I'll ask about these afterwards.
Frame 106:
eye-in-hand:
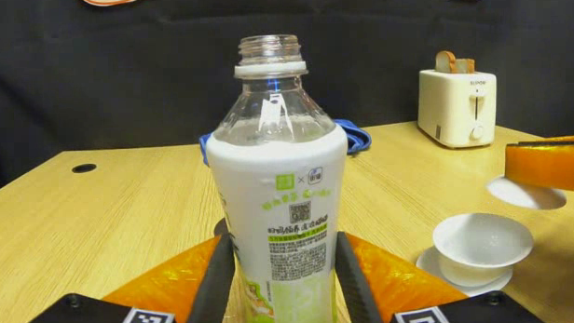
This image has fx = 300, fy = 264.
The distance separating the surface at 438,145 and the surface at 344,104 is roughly 10 inches.
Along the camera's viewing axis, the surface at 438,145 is 22 inches out.
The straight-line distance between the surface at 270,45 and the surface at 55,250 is 13 inches.
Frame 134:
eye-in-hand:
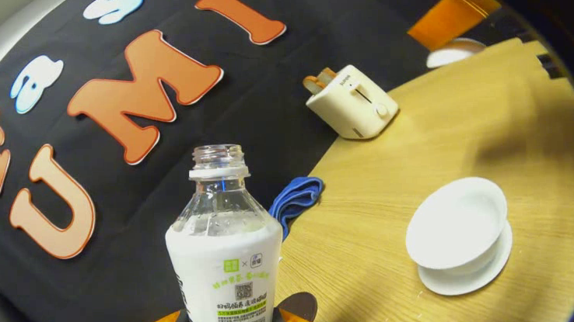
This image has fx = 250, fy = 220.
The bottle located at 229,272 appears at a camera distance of 4 inches.
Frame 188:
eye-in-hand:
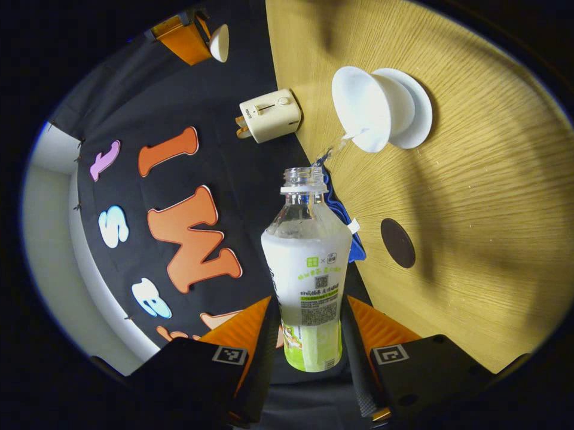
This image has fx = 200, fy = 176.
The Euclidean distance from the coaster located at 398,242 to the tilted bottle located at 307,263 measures 10 inches.
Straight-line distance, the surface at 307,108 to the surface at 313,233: 18 inches.
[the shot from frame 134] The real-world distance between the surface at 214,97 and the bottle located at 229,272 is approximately 23 inches.
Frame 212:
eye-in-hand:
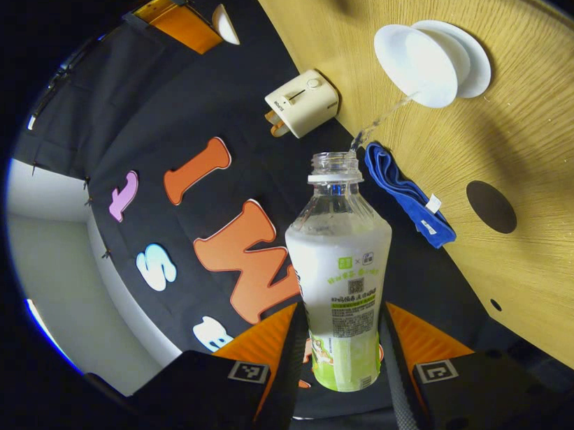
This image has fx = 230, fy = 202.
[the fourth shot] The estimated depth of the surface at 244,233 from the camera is 27 inches.
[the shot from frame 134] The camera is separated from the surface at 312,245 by 15 inches.
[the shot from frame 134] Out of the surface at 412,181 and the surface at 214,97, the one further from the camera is the surface at 214,97.
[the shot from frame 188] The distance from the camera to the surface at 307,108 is 17 inches.
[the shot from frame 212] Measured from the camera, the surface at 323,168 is 4 inches away.
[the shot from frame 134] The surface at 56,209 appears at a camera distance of 17 inches.
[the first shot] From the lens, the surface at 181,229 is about 13 inches away.
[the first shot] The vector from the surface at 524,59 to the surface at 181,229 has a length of 41 inches.
